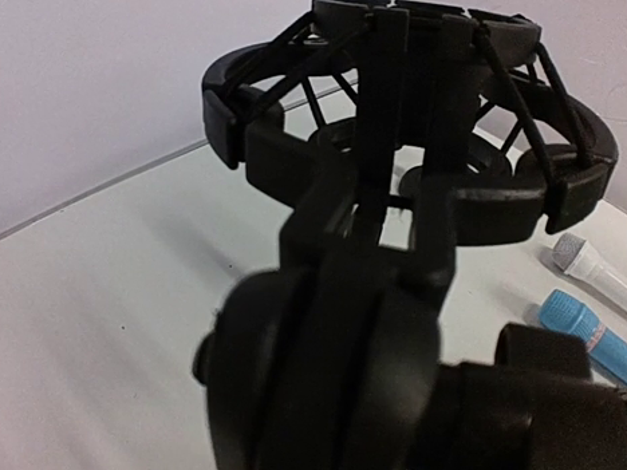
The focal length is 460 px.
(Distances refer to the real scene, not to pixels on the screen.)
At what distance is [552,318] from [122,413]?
0.412m

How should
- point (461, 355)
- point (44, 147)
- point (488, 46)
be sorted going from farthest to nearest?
point (44, 147) → point (461, 355) → point (488, 46)

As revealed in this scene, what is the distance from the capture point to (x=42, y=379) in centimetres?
33.1

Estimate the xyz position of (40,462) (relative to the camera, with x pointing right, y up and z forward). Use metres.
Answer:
(-0.208, -0.180, 0.280)

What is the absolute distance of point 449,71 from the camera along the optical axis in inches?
3.73

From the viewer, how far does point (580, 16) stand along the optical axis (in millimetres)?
581

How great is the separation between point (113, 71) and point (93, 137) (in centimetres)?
8.4

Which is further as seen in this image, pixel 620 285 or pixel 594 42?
pixel 594 42

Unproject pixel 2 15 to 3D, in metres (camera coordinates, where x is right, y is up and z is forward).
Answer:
(-0.299, 0.203, 0.328)

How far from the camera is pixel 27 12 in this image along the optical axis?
0.347 metres

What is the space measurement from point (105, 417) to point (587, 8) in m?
0.817

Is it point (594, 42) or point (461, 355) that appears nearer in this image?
point (461, 355)

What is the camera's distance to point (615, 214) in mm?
625

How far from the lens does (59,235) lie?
45.2 centimetres

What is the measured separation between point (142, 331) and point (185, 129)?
1.067 ft

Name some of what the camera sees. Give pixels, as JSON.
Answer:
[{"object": "black shock-mount ring", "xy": [417, 113]}]

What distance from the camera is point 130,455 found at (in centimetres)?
30.2

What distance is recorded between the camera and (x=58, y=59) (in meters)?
0.406
